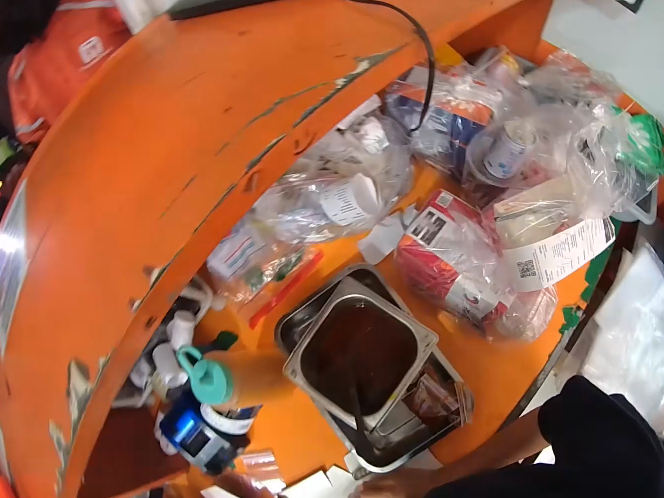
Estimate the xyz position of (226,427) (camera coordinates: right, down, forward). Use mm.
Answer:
(-196, 296, 439)

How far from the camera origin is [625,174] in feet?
0.668

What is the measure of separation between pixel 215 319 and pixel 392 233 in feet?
1.270

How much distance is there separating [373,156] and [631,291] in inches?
21.30

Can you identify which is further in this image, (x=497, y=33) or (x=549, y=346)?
(x=497, y=33)

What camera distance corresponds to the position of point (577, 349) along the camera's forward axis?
0.392 metres

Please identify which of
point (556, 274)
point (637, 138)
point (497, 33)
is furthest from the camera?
point (497, 33)

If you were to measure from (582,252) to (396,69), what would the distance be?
30.3 centimetres

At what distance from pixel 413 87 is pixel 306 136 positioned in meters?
0.345

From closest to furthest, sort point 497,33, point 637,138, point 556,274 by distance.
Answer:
point 556,274, point 637,138, point 497,33

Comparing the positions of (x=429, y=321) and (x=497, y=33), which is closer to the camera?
(x=429, y=321)

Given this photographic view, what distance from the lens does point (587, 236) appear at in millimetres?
280

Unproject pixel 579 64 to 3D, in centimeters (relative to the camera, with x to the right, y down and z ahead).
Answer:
(55.2, -46.6, 44.8)

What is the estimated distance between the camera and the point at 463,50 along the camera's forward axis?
666mm

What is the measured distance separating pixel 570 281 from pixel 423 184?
13.60 inches

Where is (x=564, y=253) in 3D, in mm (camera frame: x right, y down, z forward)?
(267, 1, 281)

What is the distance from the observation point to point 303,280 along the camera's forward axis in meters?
0.554

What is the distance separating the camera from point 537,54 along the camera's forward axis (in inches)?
19.97

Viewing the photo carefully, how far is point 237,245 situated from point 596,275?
27.12 inches

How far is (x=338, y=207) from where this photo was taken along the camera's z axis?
360 mm

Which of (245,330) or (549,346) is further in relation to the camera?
(245,330)

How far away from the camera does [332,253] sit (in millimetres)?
556

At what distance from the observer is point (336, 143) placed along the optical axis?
43.0cm
